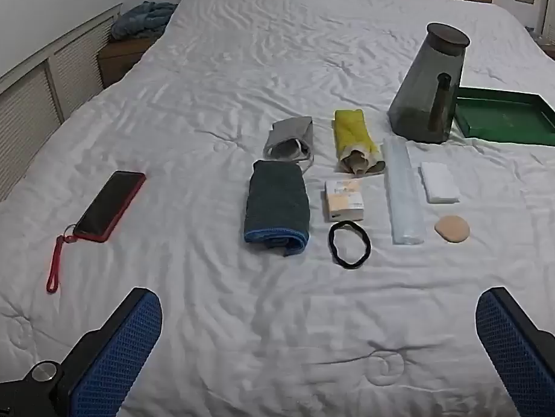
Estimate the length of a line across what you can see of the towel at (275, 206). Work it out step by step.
Real span ~ 9.4 cm
Edge pixels: (246, 203), (309, 211)
Span in the image = sqrt((309 - 246)**2 + (211 - 203)**2) = 64 px
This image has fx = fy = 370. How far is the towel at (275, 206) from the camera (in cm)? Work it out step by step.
Depth = focal length * real span / span in the image = 370 * 9.4 / 64 = 54.3 cm
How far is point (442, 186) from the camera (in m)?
0.620
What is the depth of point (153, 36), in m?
1.892
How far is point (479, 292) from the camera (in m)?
0.465
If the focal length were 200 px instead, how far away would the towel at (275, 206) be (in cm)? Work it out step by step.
Depth = focal length * real span / span in the image = 200 * 9.4 / 64 = 29.4 cm
